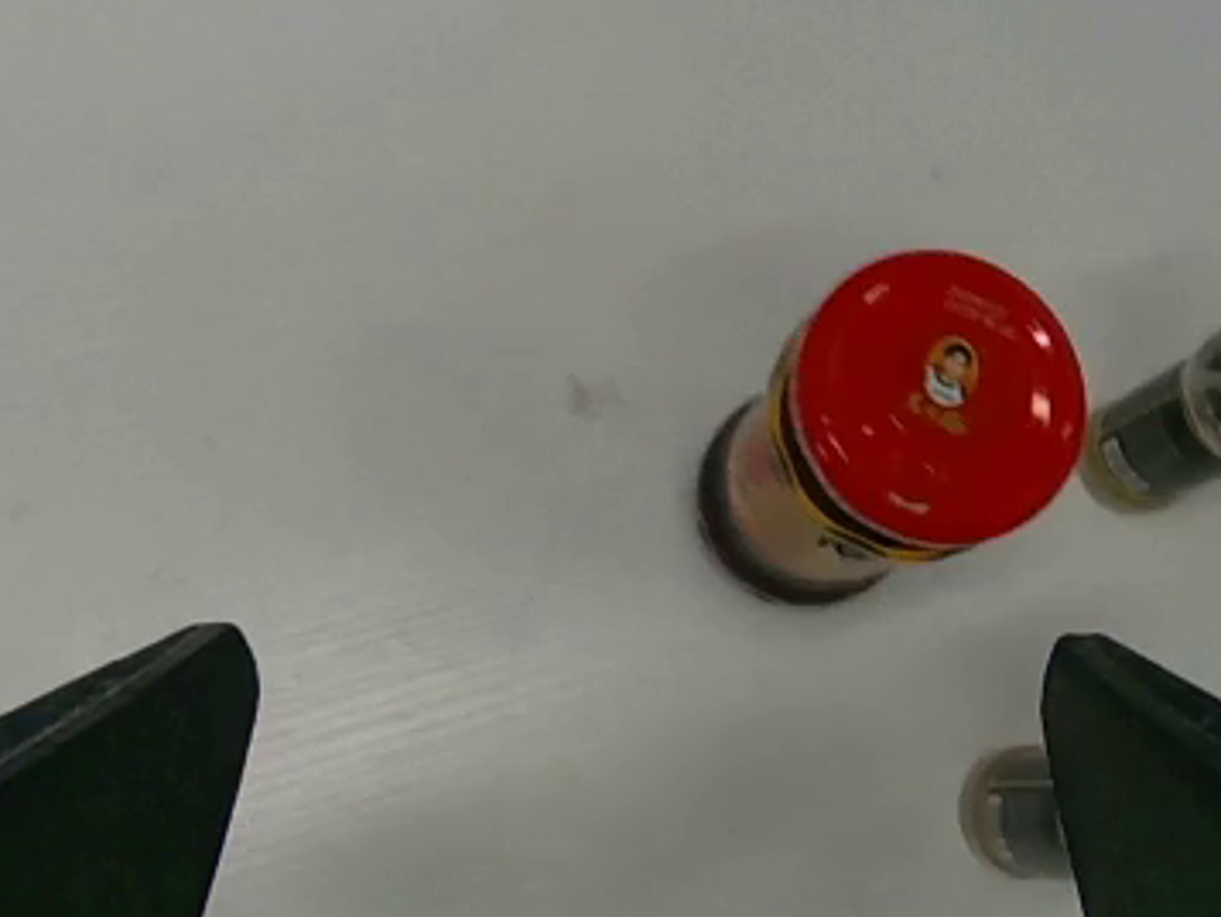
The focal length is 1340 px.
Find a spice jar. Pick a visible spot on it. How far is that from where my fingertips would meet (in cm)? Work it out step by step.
Where the fingertips would meet: at (647, 656), depth ≈ 14.9 cm
Spice jar: at (911, 432), depth ≈ 28.3 cm
Forward = object depth - fingertip depth = 28.3 - 14.9 = 13.4 cm
Right of the fingertips ≈ 5.1 cm
Down from the fingertips ≈ -3.2 cm
Total distance = √(forward² + right² + down²) = √(13.4² + 5.1² + (-3.2)²) = 14.7 cm
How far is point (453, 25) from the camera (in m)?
0.426
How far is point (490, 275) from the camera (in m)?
0.411
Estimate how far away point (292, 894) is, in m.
0.366
